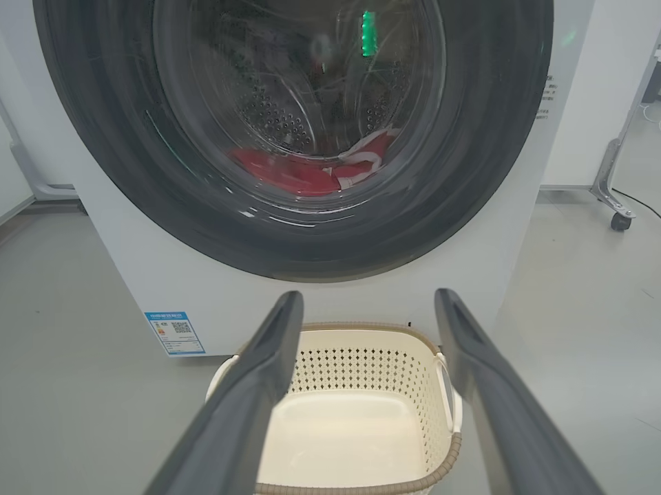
<question>Tell which is farther away: the point at (49, 370) or the point at (376, 435).
(a) the point at (376, 435)
(b) the point at (49, 370)</question>
<answer>(b)</answer>
<question>What's the depth of the point at (79, 401) in this frame?
(a) 37.6 inches
(b) 12.0 inches
(c) 21.3 inches
(d) 66.5 inches</question>
<answer>(c)</answer>
<question>Check: the point at (579, 182) nearer than 70 inches to camera?
(a) No
(b) Yes</question>
<answer>(b)</answer>
<question>Depth-wise, the point at (232, 224) or the point at (157, 371): which comes first?
(a) the point at (232, 224)
(b) the point at (157, 371)</question>
<answer>(a)</answer>
<question>depth of the point at (174, 305)
(a) 19.7 inches
(b) 10.8 inches</question>
<answer>(a)</answer>
<question>In three-dimensional space, how far apart are the point at (174, 305) and the point at (157, 371)?
(a) 11.9 inches
(b) 6.2 inches</question>
<answer>(b)</answer>
